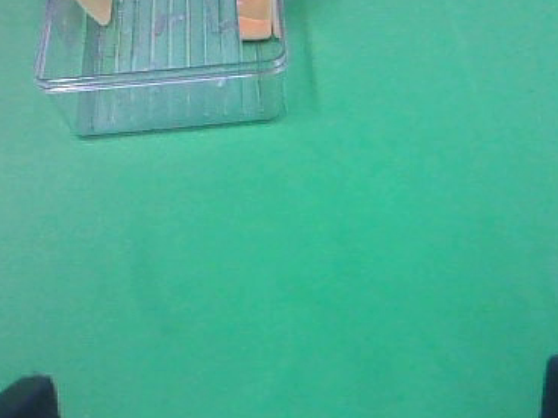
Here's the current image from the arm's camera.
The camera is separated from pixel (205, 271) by 0.38 metres.
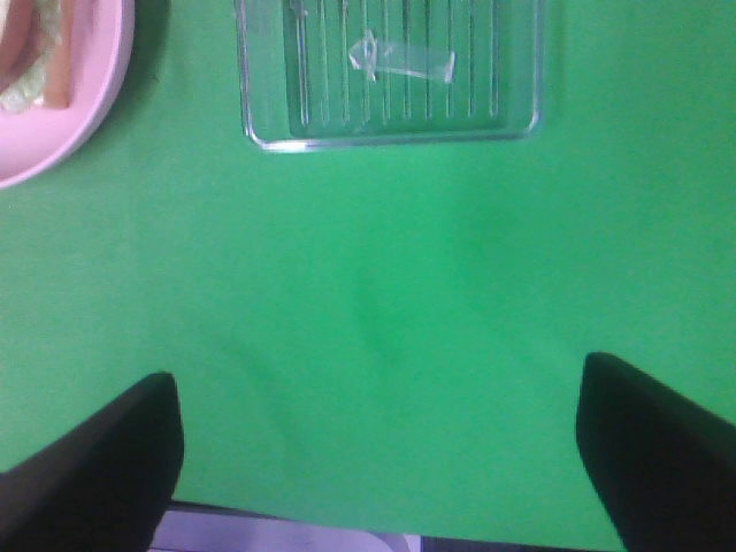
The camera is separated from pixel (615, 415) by 0.10 metres.
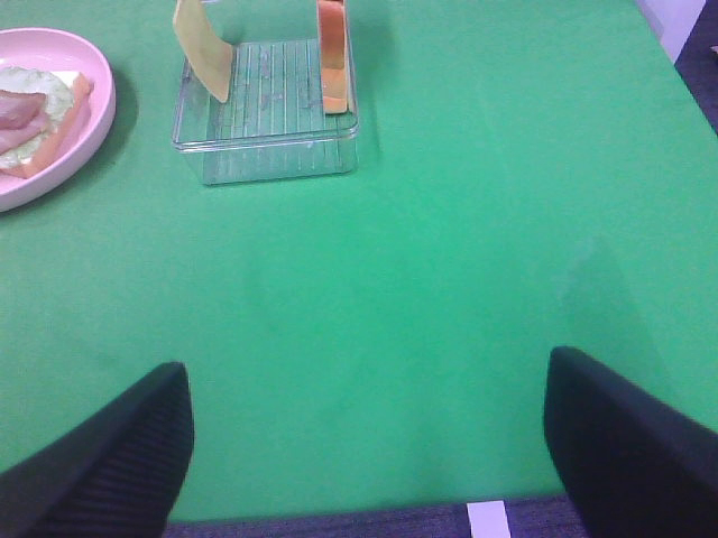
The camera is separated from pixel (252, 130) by 0.47 metres.
